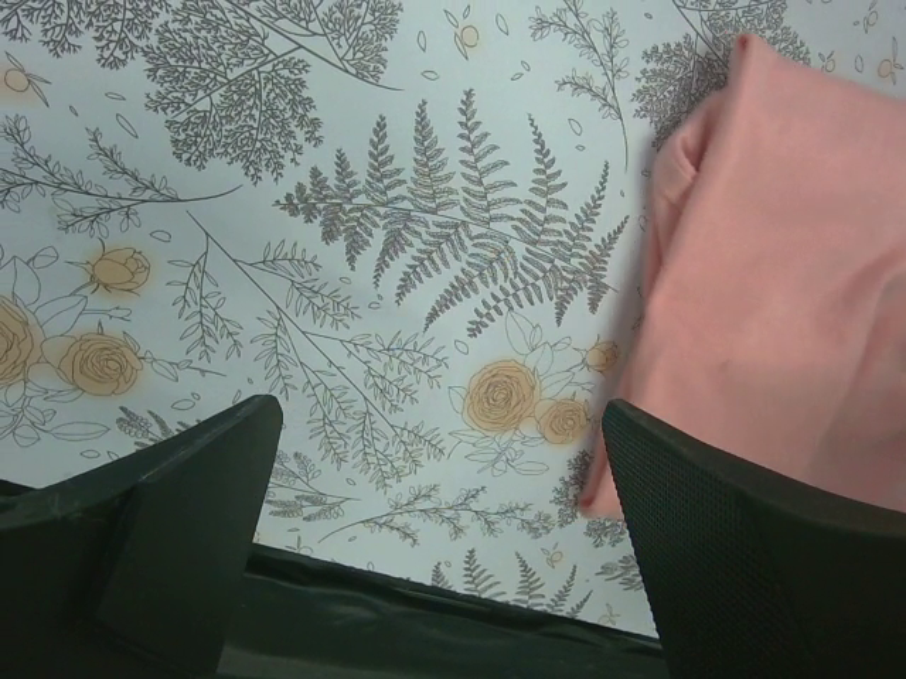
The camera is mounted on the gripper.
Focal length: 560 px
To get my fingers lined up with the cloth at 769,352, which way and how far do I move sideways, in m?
Right by 0.178 metres
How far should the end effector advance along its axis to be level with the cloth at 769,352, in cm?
10.6 centimetres
